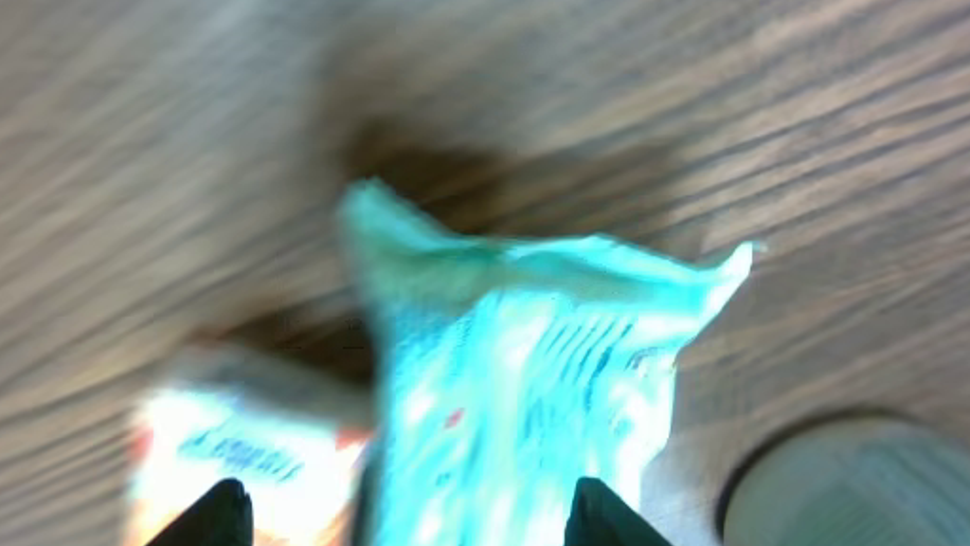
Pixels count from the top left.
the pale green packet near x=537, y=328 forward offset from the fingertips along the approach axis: 38 millimeters
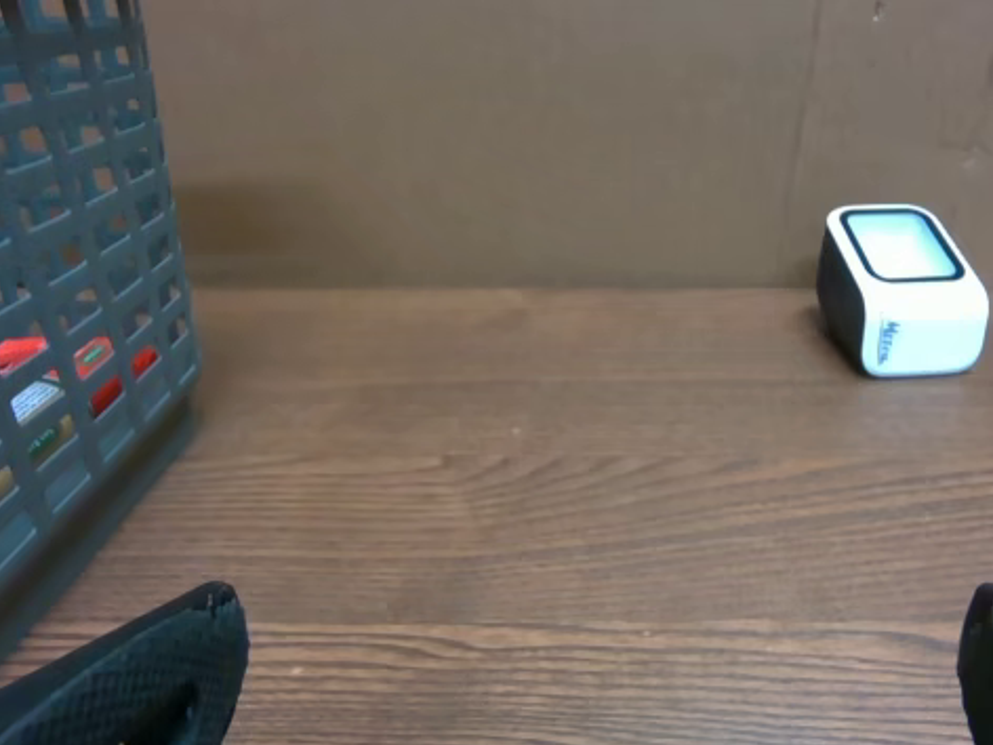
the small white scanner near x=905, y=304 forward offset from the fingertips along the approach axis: 364 millimeters
